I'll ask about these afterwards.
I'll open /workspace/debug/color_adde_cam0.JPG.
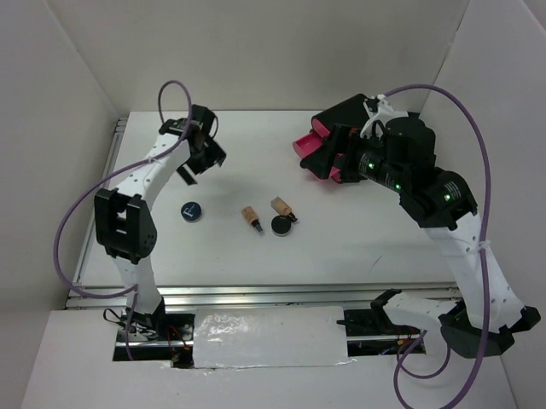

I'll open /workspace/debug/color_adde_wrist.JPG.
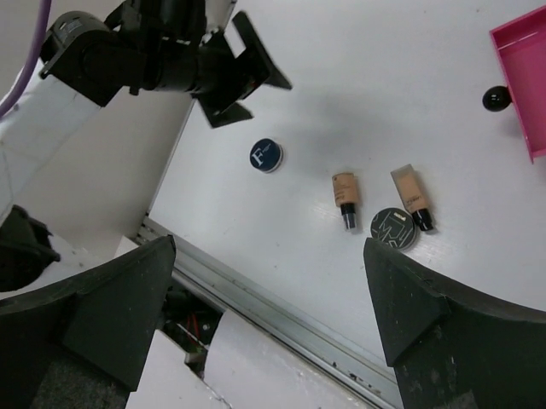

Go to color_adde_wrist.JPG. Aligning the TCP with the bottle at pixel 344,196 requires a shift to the right.
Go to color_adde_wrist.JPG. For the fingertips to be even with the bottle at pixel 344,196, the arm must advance 27 cm.
